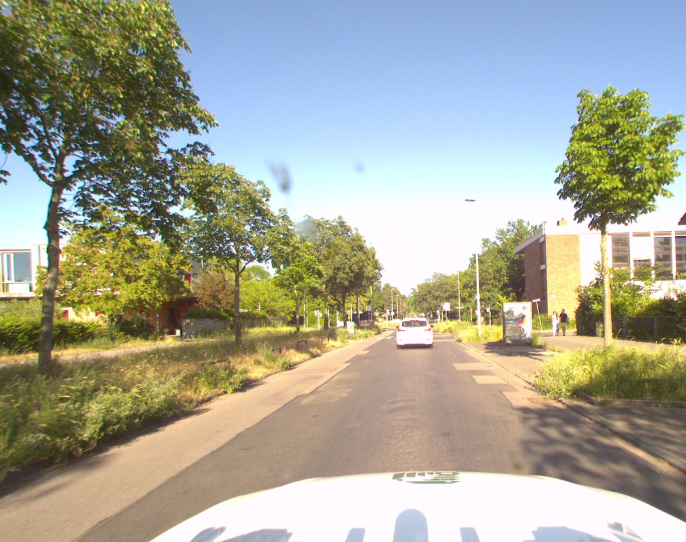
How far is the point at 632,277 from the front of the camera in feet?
62.1

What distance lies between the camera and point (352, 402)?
24.1 feet

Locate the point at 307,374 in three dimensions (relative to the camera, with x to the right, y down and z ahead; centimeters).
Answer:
(-96, 298, 1212)

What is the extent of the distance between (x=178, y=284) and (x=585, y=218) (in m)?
24.4

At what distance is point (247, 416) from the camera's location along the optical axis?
23.5ft

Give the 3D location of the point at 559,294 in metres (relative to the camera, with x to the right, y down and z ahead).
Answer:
(21.98, 2.15, 38.21)

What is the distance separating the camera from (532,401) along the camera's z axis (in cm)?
677

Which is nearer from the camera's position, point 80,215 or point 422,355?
point 80,215

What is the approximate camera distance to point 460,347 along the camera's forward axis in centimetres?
1906

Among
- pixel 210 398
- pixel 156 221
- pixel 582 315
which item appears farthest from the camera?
pixel 582 315

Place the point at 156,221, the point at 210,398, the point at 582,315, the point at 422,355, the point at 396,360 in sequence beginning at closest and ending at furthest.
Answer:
1. the point at 210,398
2. the point at 156,221
3. the point at 396,360
4. the point at 422,355
5. the point at 582,315

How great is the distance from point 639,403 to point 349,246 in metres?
29.2

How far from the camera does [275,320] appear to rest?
4988 cm

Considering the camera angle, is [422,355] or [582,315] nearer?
[422,355]

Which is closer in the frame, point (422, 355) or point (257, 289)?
point (422, 355)

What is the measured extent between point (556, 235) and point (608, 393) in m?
37.5

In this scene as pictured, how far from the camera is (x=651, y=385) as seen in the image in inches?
224

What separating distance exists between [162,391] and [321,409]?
2464 mm

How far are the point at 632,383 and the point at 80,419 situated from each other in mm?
8061

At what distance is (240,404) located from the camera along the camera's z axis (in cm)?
824

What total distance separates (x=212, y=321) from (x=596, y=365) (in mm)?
32387

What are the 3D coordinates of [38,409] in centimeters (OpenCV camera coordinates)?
(-408, 191, 636)

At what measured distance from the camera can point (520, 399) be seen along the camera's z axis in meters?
6.89
